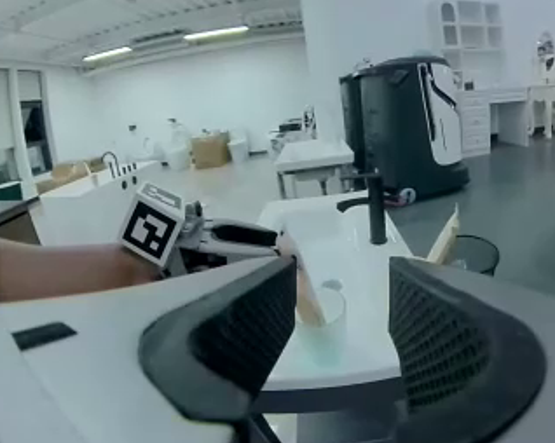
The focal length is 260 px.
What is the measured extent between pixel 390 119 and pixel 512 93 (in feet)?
6.511

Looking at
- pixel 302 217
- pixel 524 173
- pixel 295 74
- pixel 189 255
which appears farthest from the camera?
pixel 295 74

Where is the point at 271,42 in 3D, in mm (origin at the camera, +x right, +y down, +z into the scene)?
(-297, -3739, 4830)

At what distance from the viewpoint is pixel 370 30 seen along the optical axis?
2243mm

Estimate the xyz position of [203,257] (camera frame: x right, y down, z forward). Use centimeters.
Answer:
(-9.1, 4.6, 34.5)

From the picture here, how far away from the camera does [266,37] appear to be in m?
4.707

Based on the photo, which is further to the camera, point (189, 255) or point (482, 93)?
point (482, 93)

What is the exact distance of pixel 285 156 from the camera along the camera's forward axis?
1.748 meters

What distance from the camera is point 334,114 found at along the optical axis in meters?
2.055

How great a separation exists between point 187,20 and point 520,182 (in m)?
5.263

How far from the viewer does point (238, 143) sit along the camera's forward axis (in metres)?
5.735

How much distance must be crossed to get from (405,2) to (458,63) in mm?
997

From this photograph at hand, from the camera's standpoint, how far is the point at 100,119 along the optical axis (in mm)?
6053

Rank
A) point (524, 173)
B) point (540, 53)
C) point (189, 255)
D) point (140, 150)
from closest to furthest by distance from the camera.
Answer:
point (189, 255), point (524, 173), point (540, 53), point (140, 150)

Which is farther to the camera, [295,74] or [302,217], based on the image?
[295,74]

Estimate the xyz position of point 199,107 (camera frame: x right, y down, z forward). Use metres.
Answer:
(-1.855, -2.456, 5.659)

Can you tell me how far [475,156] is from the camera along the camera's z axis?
92.13 inches

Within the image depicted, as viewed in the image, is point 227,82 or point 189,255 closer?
point 189,255

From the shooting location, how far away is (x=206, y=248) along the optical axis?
1.115ft

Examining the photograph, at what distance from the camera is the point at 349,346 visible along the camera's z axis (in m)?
0.424

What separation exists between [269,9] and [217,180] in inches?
118.94

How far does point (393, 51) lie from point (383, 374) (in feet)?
10.095

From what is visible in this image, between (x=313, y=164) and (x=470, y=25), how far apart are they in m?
2.754
